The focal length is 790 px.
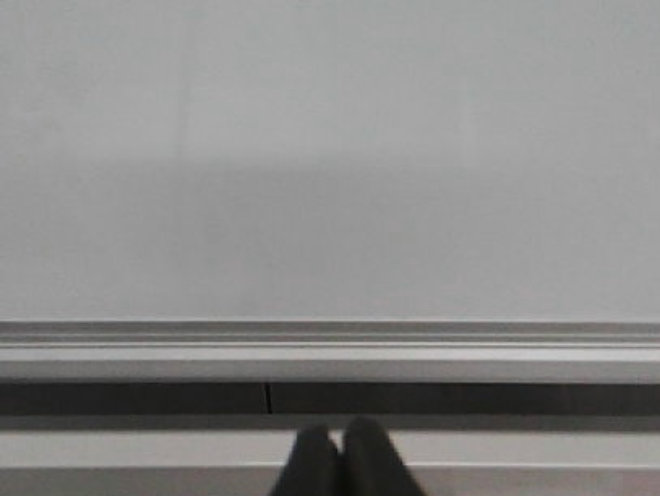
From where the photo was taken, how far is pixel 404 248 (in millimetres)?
207

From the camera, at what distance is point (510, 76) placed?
0.596 ft

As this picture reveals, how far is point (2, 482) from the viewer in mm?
259

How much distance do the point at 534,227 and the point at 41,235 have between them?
0.126 metres

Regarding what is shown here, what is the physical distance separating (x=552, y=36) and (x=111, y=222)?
0.372 feet

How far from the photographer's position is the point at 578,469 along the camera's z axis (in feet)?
0.800

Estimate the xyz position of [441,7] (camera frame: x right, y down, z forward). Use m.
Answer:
(0.024, -0.051, 0.171)

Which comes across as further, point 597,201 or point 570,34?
point 597,201

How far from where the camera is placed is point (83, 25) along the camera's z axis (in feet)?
0.556

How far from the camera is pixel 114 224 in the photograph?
7.83 inches

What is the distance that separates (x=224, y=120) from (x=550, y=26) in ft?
0.247

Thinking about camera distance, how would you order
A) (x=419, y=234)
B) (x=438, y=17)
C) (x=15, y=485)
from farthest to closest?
(x=15, y=485), (x=419, y=234), (x=438, y=17)

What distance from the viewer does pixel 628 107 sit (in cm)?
18.8

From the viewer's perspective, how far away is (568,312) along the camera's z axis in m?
0.232

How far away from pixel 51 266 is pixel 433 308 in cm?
10.4

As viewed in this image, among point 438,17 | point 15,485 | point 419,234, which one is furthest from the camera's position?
point 15,485

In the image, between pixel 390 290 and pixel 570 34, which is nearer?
pixel 570 34

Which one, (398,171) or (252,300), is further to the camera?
(252,300)

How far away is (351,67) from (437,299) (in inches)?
3.00

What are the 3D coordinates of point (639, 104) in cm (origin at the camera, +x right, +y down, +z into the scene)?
(7.3, -3.4, 18.9)

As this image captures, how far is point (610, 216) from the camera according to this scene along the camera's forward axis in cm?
20.9

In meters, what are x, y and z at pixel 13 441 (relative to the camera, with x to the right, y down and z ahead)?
(-0.099, 0.061, 0.250)

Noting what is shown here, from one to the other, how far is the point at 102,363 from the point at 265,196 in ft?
0.241
